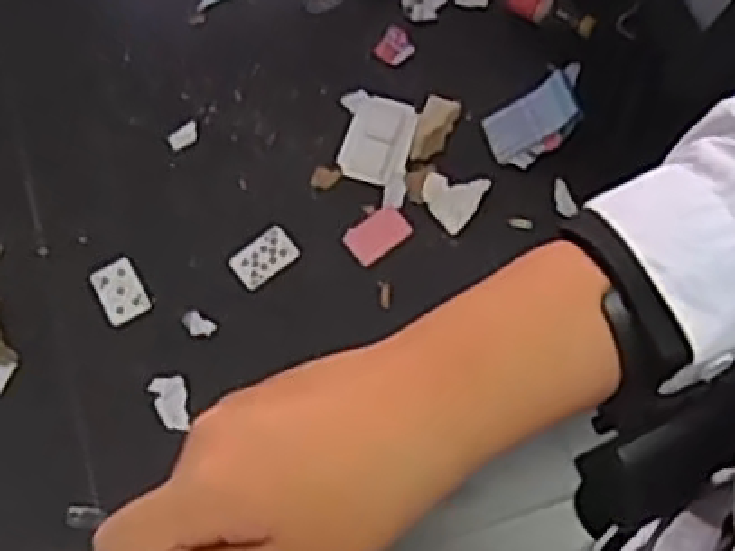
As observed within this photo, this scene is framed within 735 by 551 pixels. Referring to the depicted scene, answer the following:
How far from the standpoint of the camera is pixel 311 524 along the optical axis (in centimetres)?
33.0

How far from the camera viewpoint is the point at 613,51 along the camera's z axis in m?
1.48

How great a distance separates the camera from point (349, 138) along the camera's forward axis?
4.858ft

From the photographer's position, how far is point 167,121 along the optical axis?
1.53 m

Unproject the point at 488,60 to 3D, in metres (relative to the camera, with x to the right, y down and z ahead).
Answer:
(0.169, -0.299, 1.501)

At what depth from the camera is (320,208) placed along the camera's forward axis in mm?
1455

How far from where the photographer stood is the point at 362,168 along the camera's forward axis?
4.801 ft

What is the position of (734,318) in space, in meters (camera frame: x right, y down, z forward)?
(0.113, 0.013, 0.328)

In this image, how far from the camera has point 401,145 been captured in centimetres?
146.5

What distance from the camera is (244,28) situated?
1552 mm

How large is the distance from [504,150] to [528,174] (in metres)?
0.04

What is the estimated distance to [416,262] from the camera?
1.41 meters

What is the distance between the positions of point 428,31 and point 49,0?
545 millimetres

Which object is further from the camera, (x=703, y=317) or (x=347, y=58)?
(x=347, y=58)

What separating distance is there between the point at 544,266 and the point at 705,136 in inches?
2.86

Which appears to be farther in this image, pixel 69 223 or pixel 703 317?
pixel 69 223

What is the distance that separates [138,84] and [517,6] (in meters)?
0.55

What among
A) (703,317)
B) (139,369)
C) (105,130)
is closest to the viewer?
(703,317)

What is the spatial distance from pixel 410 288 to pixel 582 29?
1.409 ft

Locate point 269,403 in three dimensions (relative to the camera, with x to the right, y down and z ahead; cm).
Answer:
(-3.1, 4.1, 35.1)

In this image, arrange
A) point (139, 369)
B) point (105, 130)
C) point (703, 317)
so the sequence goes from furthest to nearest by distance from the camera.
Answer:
point (105, 130) → point (139, 369) → point (703, 317)

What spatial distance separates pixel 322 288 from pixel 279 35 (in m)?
0.39
